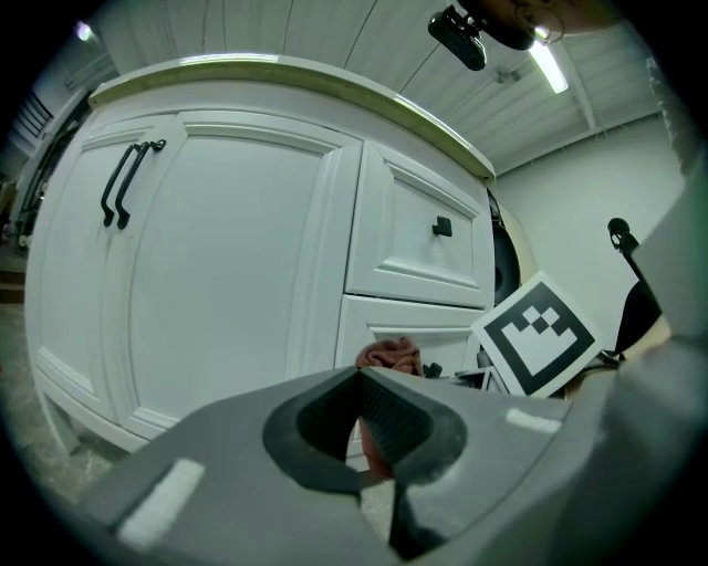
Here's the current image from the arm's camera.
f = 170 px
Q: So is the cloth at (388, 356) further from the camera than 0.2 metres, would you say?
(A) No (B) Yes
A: (A)
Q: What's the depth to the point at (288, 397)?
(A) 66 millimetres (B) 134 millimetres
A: (A)
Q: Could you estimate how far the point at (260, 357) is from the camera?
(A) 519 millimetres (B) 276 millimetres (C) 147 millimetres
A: (C)
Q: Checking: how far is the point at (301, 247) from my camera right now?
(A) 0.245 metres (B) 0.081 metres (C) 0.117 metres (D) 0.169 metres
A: (D)
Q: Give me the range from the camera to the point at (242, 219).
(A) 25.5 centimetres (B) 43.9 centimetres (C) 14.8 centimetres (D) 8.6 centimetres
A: (C)
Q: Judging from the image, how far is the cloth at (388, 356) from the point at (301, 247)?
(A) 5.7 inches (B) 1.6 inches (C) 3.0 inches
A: (A)
